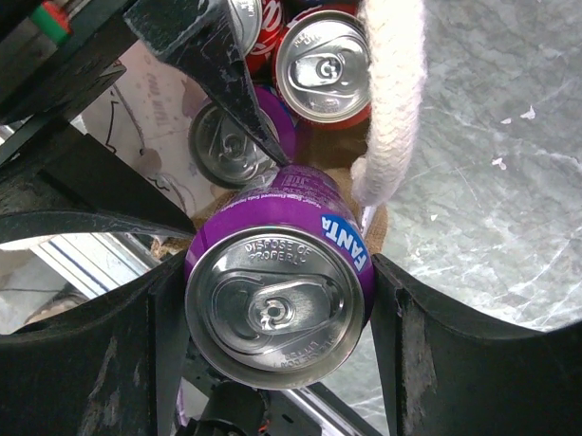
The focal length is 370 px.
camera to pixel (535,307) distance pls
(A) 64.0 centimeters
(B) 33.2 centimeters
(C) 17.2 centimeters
B
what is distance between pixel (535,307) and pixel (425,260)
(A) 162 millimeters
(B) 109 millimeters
B
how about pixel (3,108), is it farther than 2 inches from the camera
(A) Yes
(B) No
A
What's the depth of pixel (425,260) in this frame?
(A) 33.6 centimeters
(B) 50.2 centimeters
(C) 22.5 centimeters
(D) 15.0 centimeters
A
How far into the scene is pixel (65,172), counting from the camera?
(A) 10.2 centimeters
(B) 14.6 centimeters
B
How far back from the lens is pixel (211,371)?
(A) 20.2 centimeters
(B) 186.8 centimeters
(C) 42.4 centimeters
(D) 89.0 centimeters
C
